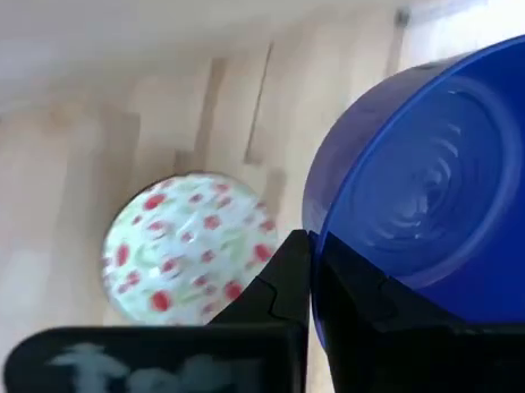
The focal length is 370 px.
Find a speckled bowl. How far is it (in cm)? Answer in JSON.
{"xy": [188, 251], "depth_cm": 30.4}
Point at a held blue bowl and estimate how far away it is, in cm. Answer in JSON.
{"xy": [489, 178], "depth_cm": 14.8}
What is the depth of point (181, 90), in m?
0.290
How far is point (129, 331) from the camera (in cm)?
3.4
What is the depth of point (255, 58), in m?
0.308
